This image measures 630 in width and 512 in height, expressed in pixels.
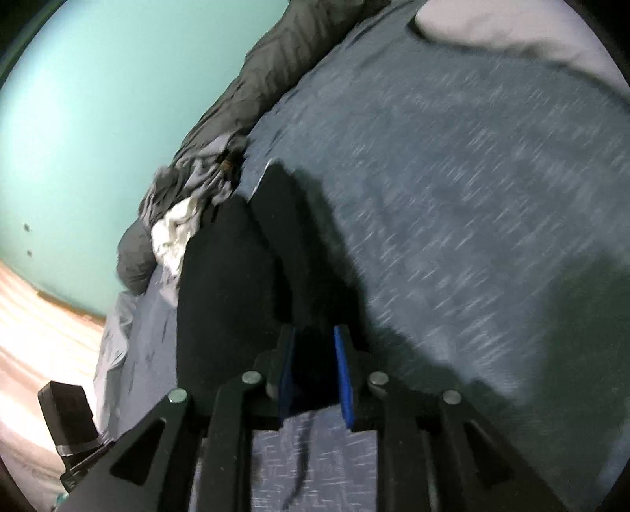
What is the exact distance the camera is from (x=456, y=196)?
0.13 meters

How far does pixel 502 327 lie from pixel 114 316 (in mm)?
1733

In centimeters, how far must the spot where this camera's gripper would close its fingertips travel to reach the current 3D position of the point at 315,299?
2.9

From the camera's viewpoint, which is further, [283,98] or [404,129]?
[283,98]

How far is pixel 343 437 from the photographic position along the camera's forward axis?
0.398 ft

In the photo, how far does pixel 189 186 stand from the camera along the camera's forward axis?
20.41 inches

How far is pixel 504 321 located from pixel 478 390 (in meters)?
0.03

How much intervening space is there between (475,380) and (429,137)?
0.18 m

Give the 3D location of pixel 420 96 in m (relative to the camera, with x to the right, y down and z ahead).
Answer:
(0.111, -0.180, 0.183)

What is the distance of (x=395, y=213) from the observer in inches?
6.42

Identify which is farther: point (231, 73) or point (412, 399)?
point (231, 73)

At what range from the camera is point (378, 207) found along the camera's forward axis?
0.18m

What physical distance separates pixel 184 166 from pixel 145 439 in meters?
0.66

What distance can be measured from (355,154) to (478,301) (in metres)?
0.19

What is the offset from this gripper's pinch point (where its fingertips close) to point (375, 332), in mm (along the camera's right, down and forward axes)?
(37, 1, 11)

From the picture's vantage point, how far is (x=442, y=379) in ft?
0.31

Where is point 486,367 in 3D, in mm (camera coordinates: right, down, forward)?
(75, 42, 79)

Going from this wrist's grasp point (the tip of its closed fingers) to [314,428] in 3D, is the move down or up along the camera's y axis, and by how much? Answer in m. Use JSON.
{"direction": "down", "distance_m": 0.072}

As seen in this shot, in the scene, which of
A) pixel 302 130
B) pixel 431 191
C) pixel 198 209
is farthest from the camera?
pixel 198 209

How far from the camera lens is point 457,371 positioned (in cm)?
9.0

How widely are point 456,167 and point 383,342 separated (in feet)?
0.41

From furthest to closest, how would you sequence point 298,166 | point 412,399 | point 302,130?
1. point 302,130
2. point 298,166
3. point 412,399

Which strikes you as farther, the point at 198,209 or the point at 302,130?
the point at 198,209

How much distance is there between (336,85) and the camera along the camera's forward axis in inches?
14.30

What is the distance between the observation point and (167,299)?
568 millimetres

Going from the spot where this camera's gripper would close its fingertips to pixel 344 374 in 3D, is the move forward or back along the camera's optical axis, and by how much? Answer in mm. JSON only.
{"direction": "back", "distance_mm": 43}

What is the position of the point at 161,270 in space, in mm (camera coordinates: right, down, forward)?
(-634, 0, 869)
